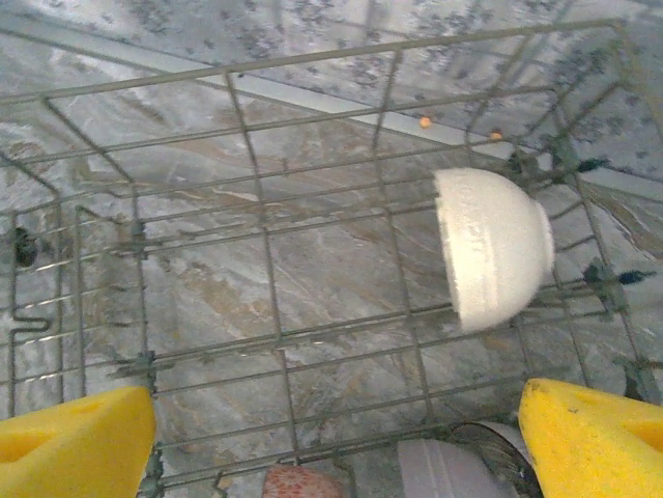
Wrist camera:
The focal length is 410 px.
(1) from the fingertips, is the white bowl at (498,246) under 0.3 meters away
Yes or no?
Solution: Yes.
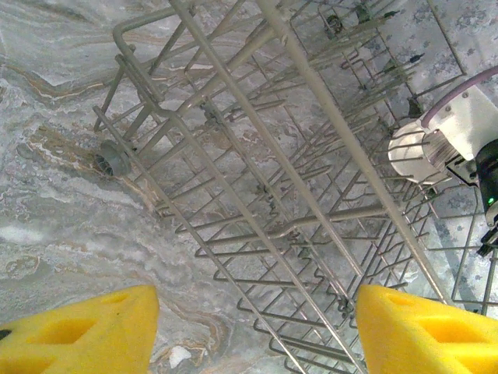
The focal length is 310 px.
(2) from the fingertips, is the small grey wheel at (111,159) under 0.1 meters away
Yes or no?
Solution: No.
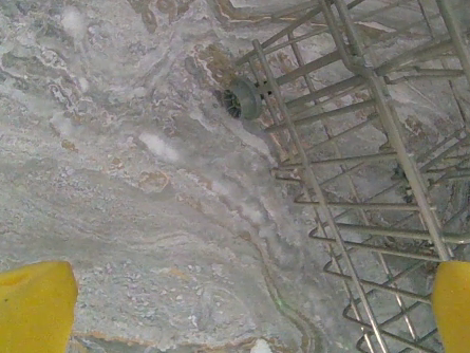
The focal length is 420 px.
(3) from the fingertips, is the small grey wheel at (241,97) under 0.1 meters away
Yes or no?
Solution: No.
